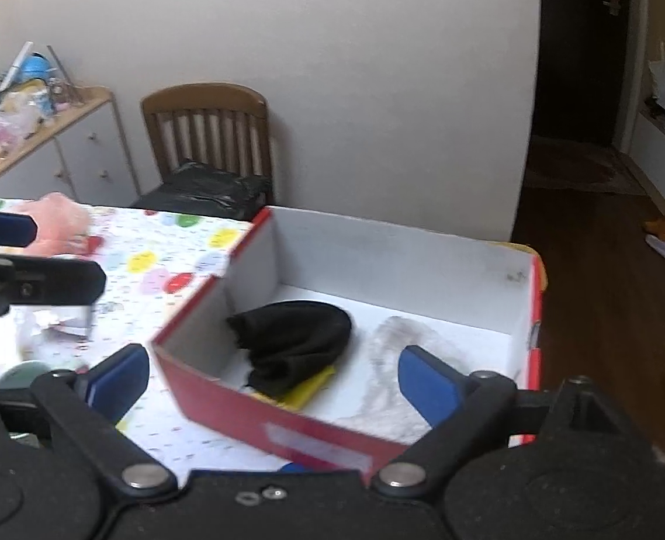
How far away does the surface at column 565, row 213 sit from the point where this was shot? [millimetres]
1961 millimetres
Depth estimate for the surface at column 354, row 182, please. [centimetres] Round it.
130 centimetres
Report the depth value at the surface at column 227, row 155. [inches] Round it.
50 inches
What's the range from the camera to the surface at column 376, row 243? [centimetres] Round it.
43 centimetres
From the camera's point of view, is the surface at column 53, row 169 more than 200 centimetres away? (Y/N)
N
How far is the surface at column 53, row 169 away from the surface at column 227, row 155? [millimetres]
523 millimetres
